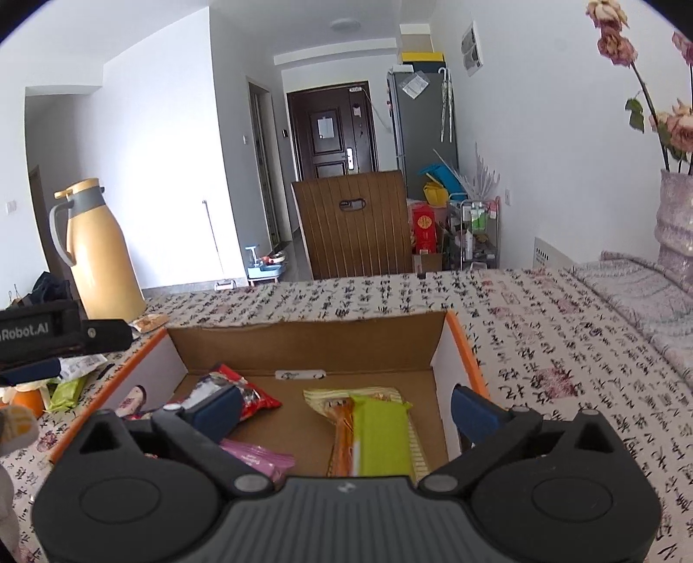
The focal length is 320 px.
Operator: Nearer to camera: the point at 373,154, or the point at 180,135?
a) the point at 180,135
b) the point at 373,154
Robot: a
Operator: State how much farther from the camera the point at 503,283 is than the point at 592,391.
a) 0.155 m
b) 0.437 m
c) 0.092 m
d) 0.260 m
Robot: d
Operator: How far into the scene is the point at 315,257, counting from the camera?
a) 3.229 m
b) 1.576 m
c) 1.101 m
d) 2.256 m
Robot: c
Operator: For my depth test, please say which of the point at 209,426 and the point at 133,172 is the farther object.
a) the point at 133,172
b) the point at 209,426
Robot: a
